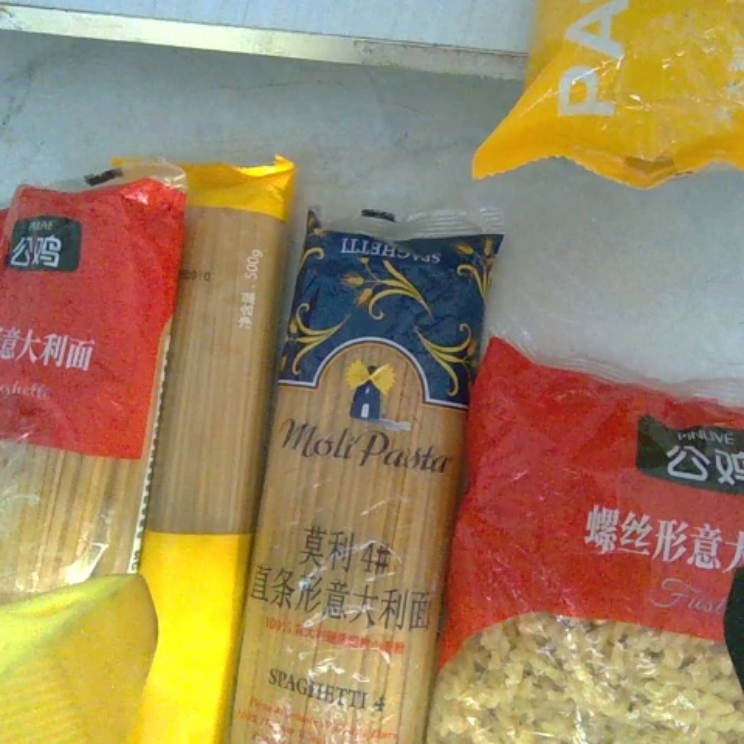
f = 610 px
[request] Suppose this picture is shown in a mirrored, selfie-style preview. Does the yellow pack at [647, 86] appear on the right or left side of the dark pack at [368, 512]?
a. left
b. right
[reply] a. left
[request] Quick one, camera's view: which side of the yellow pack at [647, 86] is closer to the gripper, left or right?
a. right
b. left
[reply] b. left
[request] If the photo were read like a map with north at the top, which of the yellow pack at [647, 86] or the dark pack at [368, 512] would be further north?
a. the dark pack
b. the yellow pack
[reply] b. the yellow pack
